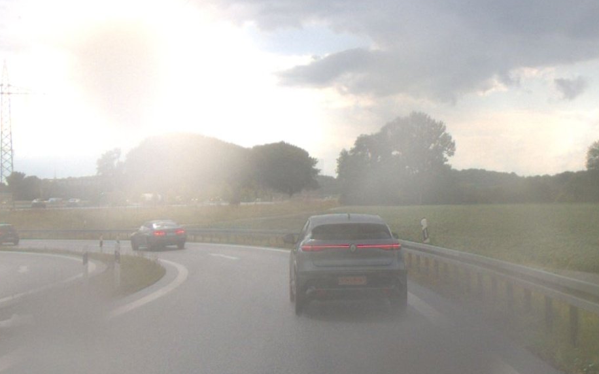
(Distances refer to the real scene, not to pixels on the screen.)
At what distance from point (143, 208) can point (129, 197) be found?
43cm

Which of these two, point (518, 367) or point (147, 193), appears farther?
point (147, 193)

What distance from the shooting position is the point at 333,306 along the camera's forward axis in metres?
15.3

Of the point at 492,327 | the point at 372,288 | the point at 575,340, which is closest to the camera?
the point at 575,340

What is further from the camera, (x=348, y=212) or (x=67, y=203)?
(x=67, y=203)

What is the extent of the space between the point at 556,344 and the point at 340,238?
4345mm

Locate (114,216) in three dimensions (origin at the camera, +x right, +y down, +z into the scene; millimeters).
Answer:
(-4355, 661, 25183)

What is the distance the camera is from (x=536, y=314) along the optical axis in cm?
1520

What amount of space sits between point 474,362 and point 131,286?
15807mm

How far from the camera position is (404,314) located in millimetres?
15288

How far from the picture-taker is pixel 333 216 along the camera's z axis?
15.4m

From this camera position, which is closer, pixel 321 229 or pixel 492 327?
pixel 492 327

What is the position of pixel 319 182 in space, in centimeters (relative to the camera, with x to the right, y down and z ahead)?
(29, -7, 1538)

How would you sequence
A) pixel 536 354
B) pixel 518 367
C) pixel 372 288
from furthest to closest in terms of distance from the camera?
pixel 372 288 → pixel 536 354 → pixel 518 367

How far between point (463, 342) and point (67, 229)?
14585 millimetres

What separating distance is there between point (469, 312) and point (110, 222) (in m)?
12.3

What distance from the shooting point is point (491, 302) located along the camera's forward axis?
58.8 feet

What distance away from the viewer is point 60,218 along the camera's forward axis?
82.3 ft

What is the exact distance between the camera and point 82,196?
25.1 metres

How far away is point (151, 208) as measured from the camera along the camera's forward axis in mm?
25238

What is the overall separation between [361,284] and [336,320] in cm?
62

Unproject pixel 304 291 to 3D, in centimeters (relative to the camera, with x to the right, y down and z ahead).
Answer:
(7, 145, 1535)

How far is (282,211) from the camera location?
1537 cm
